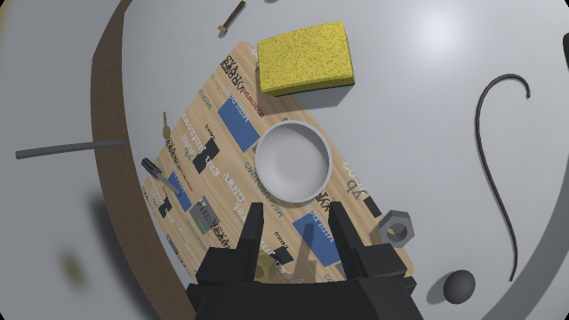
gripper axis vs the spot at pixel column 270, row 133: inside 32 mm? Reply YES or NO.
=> NO
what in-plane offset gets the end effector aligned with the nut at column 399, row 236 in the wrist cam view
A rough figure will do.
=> Aligning the claw with the nut at column 399, row 236 in the gripper's frame takes 105 mm right and 43 mm down.
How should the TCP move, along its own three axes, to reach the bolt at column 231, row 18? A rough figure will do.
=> The three-part move needed to put the fingertips on the bolt at column 231, row 18 is 80 mm left, 200 mm up and 129 mm forward.
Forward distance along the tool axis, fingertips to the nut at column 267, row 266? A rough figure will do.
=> The approach-axis offset between the TCP and the nut at column 267, row 266 is 55 mm.
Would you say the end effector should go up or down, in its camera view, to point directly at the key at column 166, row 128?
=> Per the wrist feed, pointing the jaws at the key at column 166, row 128 needs a move up.
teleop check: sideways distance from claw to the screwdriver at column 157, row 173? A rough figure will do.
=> I need to move sideways to line up with the screwdriver at column 157, row 173, and the move is 234 mm left.
